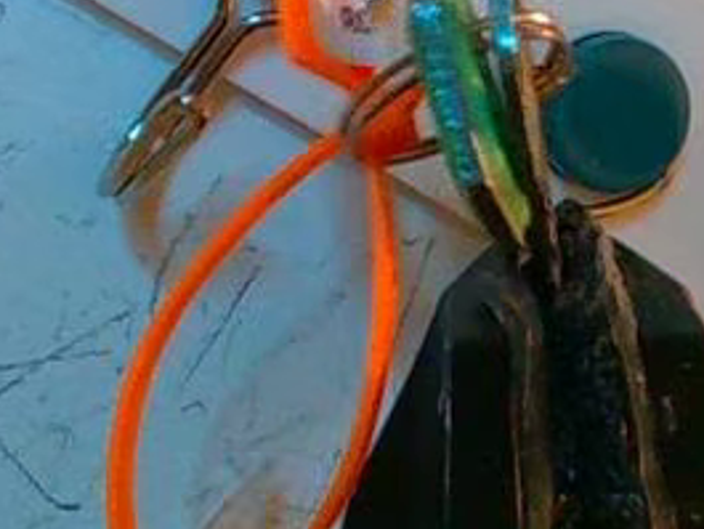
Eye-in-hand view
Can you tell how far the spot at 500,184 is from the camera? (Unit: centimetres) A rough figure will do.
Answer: 9 cm
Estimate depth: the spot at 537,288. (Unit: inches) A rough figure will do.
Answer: 4 in
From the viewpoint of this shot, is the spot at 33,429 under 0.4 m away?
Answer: yep
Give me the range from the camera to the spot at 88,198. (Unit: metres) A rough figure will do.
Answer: 0.14 m
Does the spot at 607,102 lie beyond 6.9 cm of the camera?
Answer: yep
